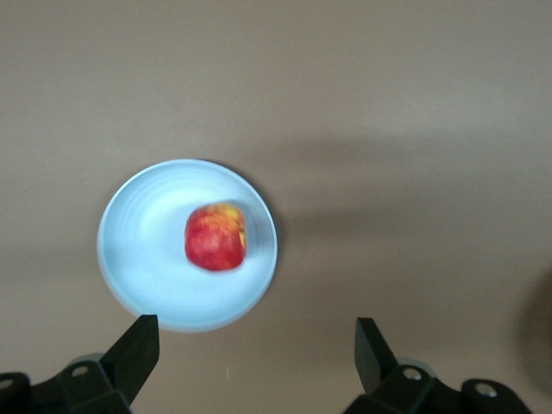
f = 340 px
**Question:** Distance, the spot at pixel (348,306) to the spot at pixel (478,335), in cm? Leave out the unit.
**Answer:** 19.3

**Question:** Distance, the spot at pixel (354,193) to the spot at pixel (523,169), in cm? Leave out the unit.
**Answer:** 22.4

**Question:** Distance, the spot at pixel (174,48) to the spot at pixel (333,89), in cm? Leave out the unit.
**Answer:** 18.4

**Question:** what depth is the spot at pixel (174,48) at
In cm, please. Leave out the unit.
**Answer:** 36.7

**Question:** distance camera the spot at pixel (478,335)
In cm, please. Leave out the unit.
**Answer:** 46.1

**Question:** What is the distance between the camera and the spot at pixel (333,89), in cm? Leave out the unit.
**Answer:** 38.8

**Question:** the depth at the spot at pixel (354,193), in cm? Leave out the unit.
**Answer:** 41.1

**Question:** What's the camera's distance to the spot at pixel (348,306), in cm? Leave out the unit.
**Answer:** 43.7

